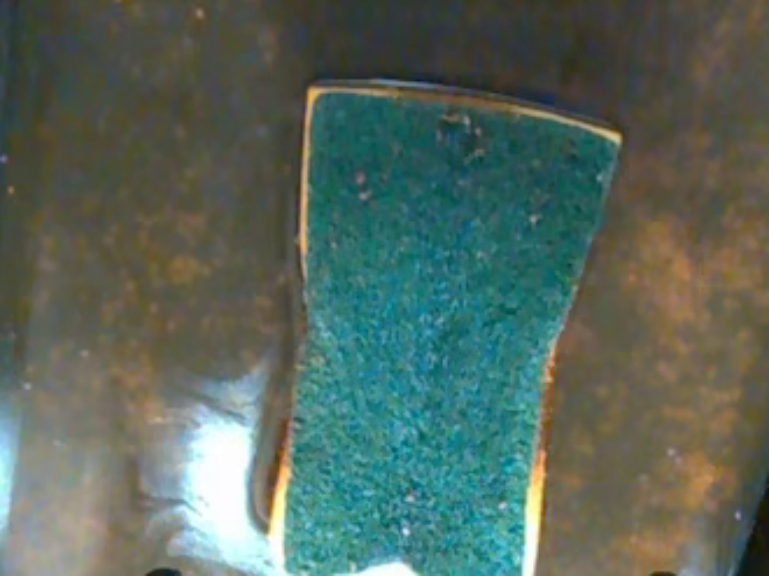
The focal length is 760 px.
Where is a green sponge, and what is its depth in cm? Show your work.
Location: (455, 178)
Opposite edges: (406, 561), (467, 94)
Span in the image = √((467 - 406)² + (561 - 94)²) = 471 px
Real span ≈ 8.4 cm
Depth = focal length × real span / span in the image = 760 × 8.4 / 471 = 13.6 cm
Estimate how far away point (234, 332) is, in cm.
16.1
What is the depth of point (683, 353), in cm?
16.2
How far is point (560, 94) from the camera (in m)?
0.149
